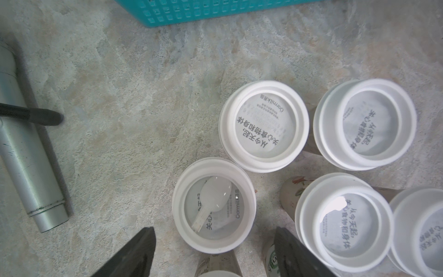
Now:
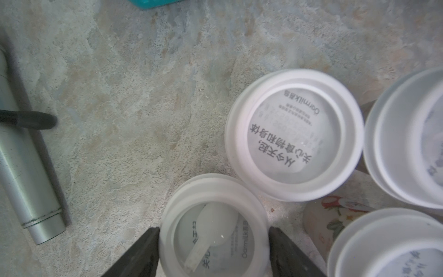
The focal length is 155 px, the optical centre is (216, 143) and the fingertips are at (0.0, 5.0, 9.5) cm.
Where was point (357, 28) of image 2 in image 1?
[312, 52]
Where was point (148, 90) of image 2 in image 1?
[151, 93]
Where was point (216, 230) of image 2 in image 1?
[216, 197]
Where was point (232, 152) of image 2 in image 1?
[225, 136]
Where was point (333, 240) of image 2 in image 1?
[298, 201]
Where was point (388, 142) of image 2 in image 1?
[326, 128]
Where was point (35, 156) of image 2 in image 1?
[42, 150]
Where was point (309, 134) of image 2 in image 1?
[277, 125]
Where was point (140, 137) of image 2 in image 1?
[143, 132]
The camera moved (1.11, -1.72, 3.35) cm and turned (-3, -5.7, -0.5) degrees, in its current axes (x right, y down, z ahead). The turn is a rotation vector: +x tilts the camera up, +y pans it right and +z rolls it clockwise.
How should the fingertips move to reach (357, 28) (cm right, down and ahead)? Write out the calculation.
Same point in image 1: (312, 52)
Lens distortion: small
With the camera's turn undone = (312, 52) rotated by (3, 5.7, 0.5) degrees = (340, 34)
Shift in x = 340 − 357 = -17 px
Pixels from centre = 340 − 216 = 124 px
Depth = (focal length × move right − pixels from centre × move ahead) / shift = (155 × 1.11 − 124 × 3.35) / (-17) = (172.05 − 415.4) / (-17) = -243.35 / (-17) = 14.3 cm
Right of the camera ≈ 13.1 cm
Down from the camera ≈ -10.0 cm
From the fingertips = (right, down, depth) − fingertips = (13.1, -10.0, 14.3) − (0.0, 5.0, 9.5) = (13.1, -15.0, 4.8) cm
Would the fingertips close on that exact spot? no
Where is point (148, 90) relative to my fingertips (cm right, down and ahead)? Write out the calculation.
Same point in image 1: (151, 93)
Lens distortion: small
With the camera's turn undone = (151, 93) rotated by (3, 5.7, 0.5) degrees = (168, 85)
Shift in x = 168 − 148 = 20 px
Pixels from centre = 168 − 216 = -48 px
Depth = (focal length × move right − pixels from centre × move ahead) / shift = (155 × 1.11 − (-48) × 3.35) / 20 = (172.05 − (-160.8)) / 20 = 332.85 / 20 = 16.6 cm
Right of the camera ≈ -7.3 cm
Down from the camera ≈ -5.4 cm
From the fingertips = (right, down, depth) − fingertips = (-7.3, -5.4, 16.6) − (0.0, 5.0, 9.5) = (-7.3, -10.4, 7.1) cm
Would the fingertips close on that exact spot? no
